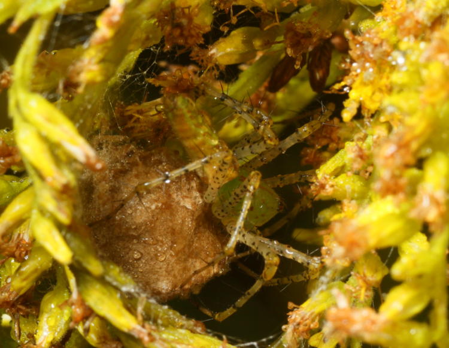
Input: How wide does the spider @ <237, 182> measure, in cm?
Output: Just about 2.8cm.
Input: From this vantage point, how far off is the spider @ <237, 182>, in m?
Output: It's about 0.108m away.
